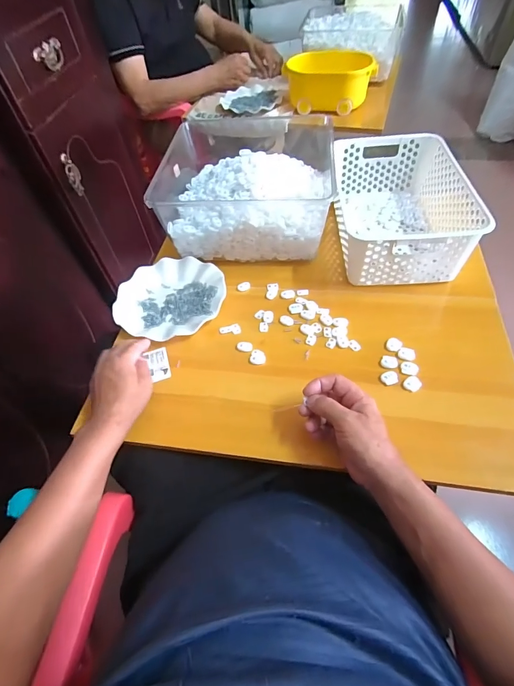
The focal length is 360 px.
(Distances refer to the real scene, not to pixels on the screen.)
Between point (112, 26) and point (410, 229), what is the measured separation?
1.073 meters

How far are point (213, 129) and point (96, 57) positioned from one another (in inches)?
13.87

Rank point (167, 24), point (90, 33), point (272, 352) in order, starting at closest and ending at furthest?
point (272, 352) → point (90, 33) → point (167, 24)

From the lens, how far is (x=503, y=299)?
1.849 m

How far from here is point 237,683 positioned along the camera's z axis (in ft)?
0.690

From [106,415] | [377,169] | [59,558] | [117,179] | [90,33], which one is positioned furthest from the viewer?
[117,179]

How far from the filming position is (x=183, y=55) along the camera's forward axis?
123.4cm

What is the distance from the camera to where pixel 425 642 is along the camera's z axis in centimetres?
29.5

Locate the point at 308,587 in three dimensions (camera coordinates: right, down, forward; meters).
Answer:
(0.039, 0.187, 0.273)

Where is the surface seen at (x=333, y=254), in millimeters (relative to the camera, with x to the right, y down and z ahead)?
(142, -165, 662)

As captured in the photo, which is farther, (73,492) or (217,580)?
(73,492)

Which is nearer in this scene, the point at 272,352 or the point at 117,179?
the point at 272,352

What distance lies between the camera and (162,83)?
111.0 centimetres

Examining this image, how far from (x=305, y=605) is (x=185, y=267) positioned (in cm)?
53.9

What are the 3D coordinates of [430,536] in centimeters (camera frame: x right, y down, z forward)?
(16.4, 18.2, 33.6)

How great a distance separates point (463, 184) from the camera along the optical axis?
573 millimetres

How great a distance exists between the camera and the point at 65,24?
732 mm

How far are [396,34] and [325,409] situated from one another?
1.216 metres

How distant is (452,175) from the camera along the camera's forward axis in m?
0.601

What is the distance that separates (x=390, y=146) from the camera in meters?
0.691

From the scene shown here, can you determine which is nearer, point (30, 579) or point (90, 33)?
point (30, 579)

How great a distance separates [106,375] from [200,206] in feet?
1.134

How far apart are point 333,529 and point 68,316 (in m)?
0.770
